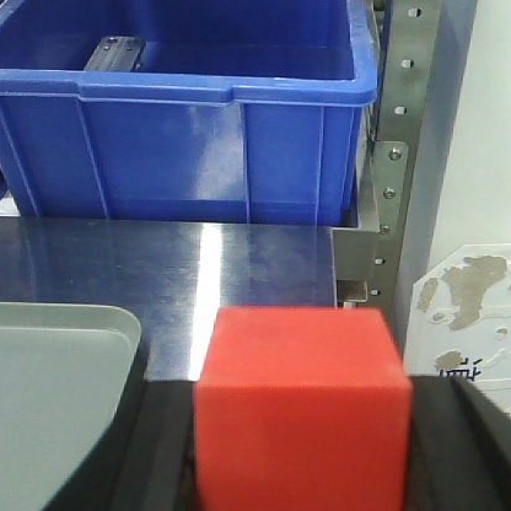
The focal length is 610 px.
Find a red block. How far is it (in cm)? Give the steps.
Pixel: (304, 394)
Edges: (195, 434), (407, 434)
Size in the image = 407 − 195 = 212 px
Real size ≈ 3.1 cm
Distance from the camera = focal length × real size ÷ size in the image = 610 × 3.1 ÷ 212 = 8.9 cm
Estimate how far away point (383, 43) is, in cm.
64.1
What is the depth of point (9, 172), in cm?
54.5
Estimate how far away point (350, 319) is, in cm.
11.3
